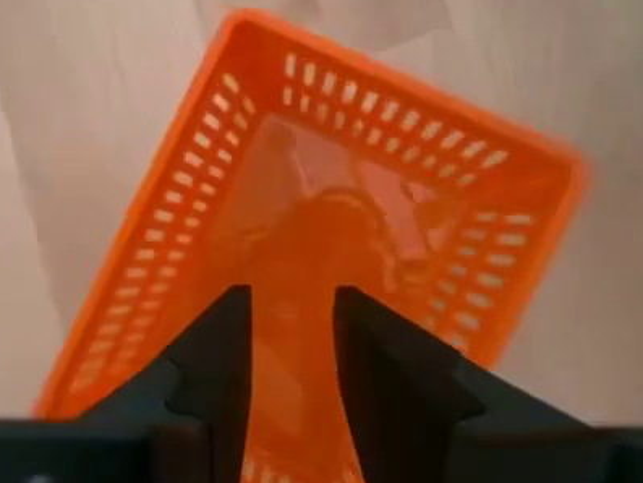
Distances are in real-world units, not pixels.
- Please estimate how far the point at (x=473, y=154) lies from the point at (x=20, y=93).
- 18.7 centimetres.
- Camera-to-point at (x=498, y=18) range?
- 21.4 centimetres.
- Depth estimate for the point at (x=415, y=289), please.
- 21.3 centimetres.
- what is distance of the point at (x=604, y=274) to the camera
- 21.6 centimetres.
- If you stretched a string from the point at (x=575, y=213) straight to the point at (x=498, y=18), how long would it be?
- 8.1 centimetres.
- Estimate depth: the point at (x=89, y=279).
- 21.2 centimetres.
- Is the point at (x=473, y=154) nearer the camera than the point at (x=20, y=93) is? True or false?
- True.
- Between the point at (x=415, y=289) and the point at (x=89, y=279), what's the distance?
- 13.4 centimetres.
